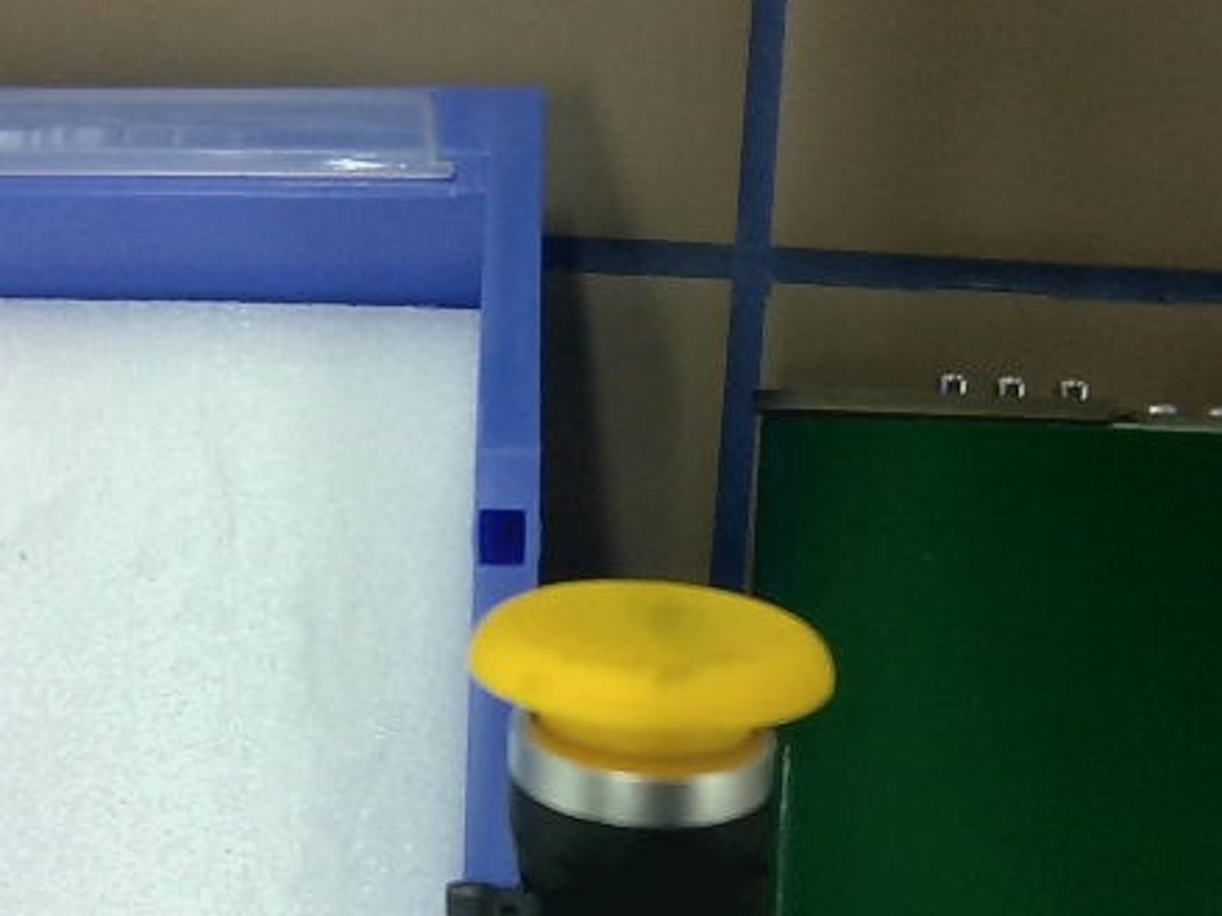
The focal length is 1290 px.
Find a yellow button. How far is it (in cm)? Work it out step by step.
Pixel: (633, 672)
Endpoints: (470, 664), (832, 686)
Apparent span = √((832 - 470)² + (686 - 664)²) = 363 px
Real span ≈ 4.1 cm
Depth = focal length × real span / apparent span = 1290 × 4.1 / 363 = 14.6 cm
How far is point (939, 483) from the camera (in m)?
0.296
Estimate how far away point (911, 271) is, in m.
0.363
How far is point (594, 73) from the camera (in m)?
0.361
